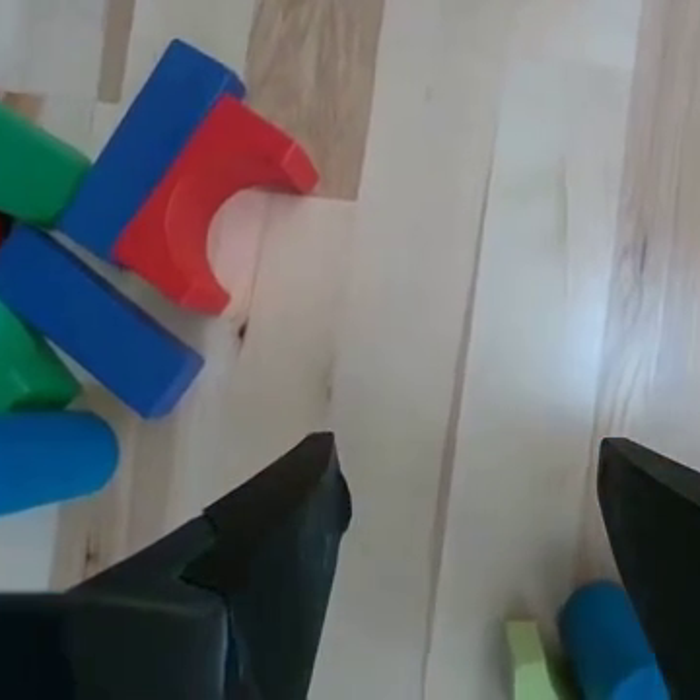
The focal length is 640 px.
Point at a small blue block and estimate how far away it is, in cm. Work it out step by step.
Pixel: (187, 84)
Opposite edges: (88, 247), (213, 59)
Span in the image = √((213 − 88)² + (247 − 59)²) = 226 px
Real span ≈ 7.4 cm
Distance = focal length × real span ÷ span in the image = 640 × 7.4 ÷ 226 = 21.0 cm
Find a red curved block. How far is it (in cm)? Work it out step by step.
Pixel: (240, 154)
Opposite edges: (158, 289), (277, 128)
Span in the image = √((277 − 158)² + (289 − 128)²) = 200 px
Real span ≈ 6.0 cm
Distance = focal length × real span ÷ span in the image = 640 × 6.0 ÷ 200 = 19.2 cm
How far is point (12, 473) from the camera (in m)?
0.17
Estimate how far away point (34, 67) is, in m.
0.23
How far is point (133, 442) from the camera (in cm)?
21.8
